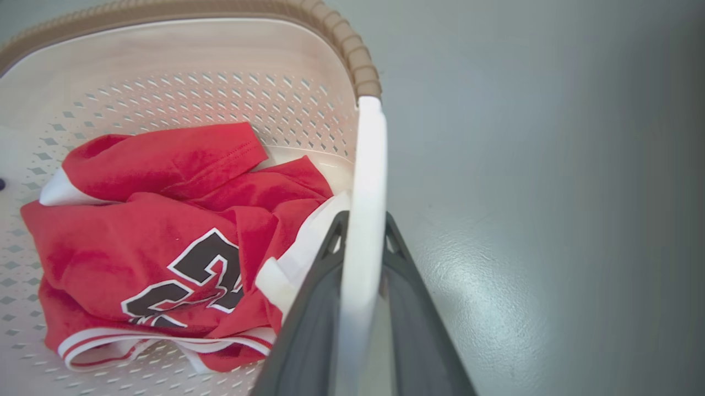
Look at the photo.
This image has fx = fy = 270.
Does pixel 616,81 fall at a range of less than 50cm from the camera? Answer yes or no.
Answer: Yes.
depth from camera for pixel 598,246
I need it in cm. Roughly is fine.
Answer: Around 20cm.
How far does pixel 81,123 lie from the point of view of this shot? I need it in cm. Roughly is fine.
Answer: Around 20cm.
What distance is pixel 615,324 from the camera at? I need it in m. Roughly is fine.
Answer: Around 0.18m.
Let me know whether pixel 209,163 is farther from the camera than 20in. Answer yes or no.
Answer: No.
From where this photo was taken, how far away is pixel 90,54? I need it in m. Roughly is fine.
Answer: Around 0.16m.
